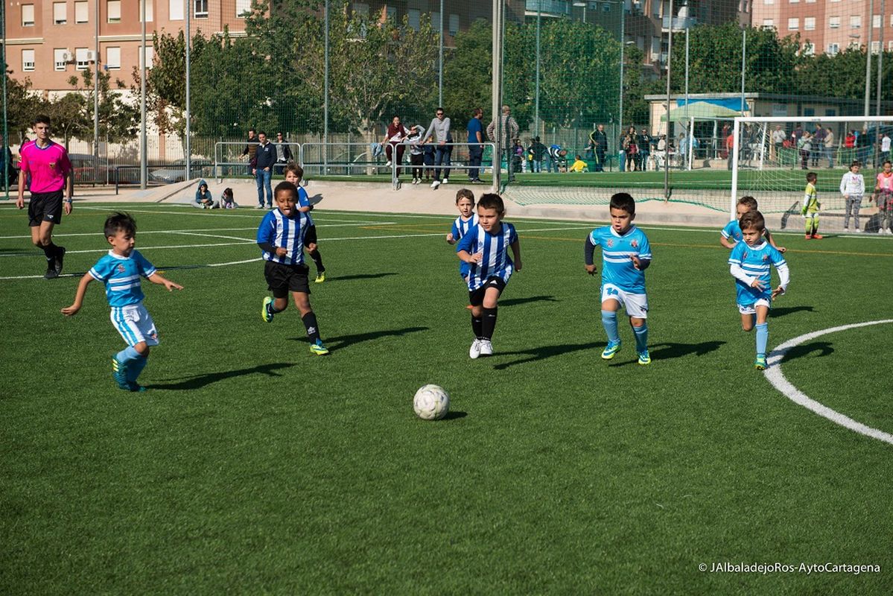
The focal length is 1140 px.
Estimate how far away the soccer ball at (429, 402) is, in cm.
671.1
